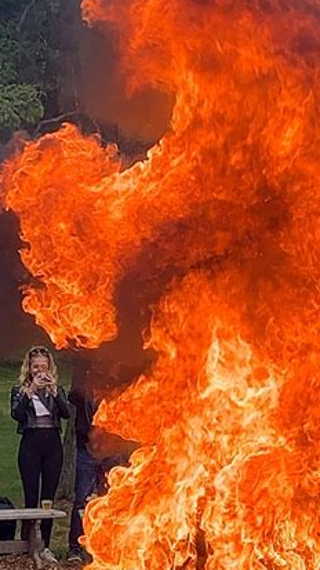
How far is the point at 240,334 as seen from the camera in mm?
7890

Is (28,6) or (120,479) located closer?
(120,479)

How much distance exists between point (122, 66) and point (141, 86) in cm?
30

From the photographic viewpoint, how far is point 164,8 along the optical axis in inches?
332

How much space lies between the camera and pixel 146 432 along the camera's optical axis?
8.08 metres

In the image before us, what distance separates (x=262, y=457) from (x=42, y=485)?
4.91 metres

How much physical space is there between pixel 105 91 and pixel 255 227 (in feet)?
15.0

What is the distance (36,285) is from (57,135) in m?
0.97

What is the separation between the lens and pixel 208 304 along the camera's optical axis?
7.93m

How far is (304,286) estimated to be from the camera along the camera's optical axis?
26.0 feet

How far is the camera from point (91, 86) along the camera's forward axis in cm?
1286

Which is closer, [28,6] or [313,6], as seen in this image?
[313,6]

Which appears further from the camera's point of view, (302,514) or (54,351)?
(54,351)

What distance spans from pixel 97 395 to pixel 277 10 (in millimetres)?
2790

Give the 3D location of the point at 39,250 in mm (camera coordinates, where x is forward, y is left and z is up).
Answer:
(8399, 740, 211)

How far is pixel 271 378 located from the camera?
25.9 feet

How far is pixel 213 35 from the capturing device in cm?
822

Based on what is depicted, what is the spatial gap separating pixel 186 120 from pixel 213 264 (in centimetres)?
88

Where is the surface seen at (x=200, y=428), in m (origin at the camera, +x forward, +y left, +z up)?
(7.90, -0.23, -0.83)

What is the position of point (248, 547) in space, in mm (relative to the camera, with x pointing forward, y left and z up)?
(7729, -502, -1480)

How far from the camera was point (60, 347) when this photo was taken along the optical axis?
8686 mm
